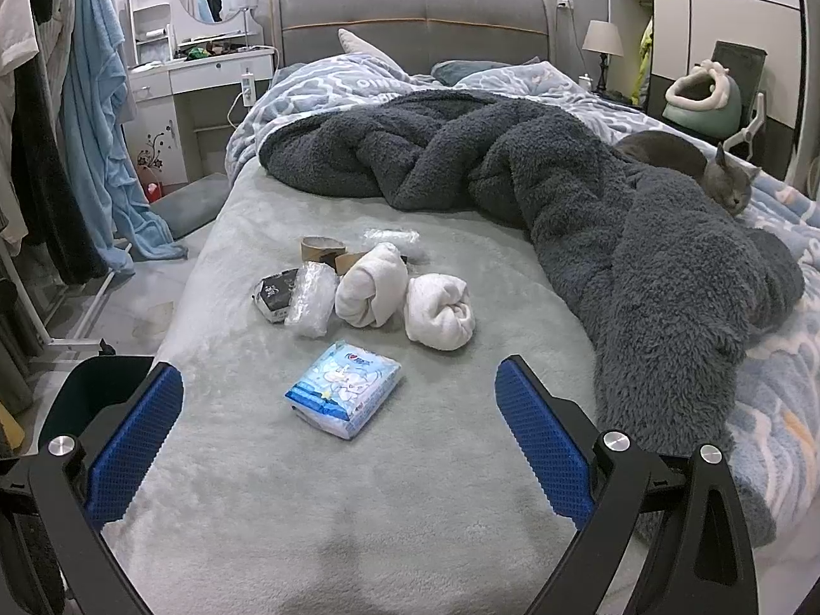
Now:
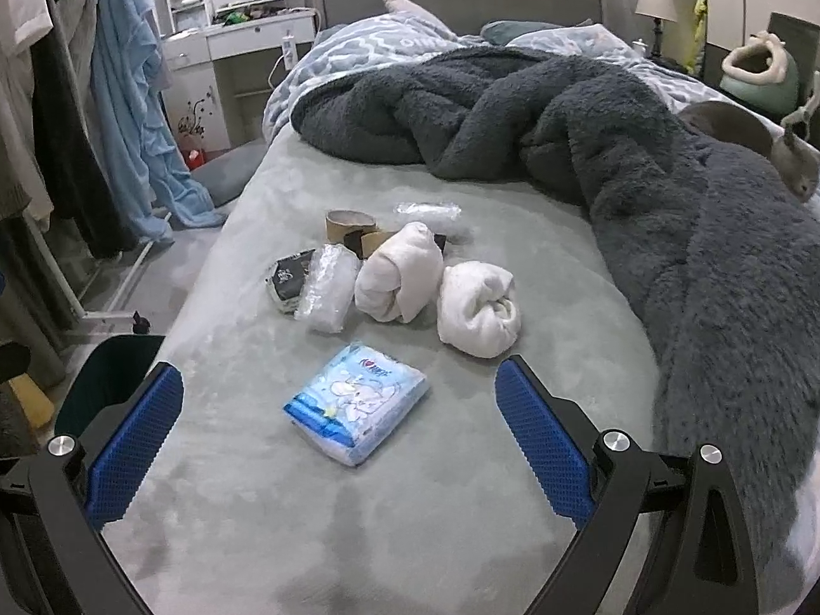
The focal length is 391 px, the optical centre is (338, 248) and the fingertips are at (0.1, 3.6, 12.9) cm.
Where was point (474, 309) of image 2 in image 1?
[437, 310]
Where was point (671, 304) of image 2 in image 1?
[601, 300]
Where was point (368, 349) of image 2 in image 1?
[350, 346]
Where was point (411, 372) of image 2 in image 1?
[388, 361]
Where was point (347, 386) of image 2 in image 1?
[338, 374]
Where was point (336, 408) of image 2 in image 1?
[330, 391]
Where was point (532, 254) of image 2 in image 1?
[482, 271]
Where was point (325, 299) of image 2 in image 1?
[311, 307]
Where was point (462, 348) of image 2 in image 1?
[428, 343]
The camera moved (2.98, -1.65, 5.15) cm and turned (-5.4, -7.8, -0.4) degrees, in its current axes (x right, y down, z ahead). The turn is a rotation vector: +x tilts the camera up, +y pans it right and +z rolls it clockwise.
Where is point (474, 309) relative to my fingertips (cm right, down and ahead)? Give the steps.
In image 1: (437, 310)
Lens distortion: small
Without the rotation = (437, 310) rotated by (5.4, 7.8, 0.4) degrees = (494, 275)
Parallax in y = 275 - 309 = -34 px
Pixels from centre = 275 - 248 = 27 px
Depth = (focal length * move down - pixels from centre * move ahead) / parallax = (391 * (-1.65) - 27 * 5.15) / (-34) = (-645.15 - 139.05) / (-34) = -784.2 / (-34) = 23.1 cm
Right of the camera: about 8.5 cm
Down from the camera: about 3.8 cm
Offset = (right, down, depth) - fingertips = (8.5, 3.8, 23.1) - (0.1, 3.6, 12.9) = (8.4, 0.2, 10.2) cm
Between the fingers? no
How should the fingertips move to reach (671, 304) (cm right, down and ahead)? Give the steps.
In image 1: (601, 300)
Lens distortion: too large to triangulate
Depth by eye: about 19.2 cm
Right of the camera: about 22.8 cm
Down from the camera: about 3.8 cm
Offset = (right, down, depth) - fingertips = (22.8, 3.8, 19.2) - (0.1, 3.6, 12.9) = (22.7, 0.2, 6.3) cm
Between the fingers? no
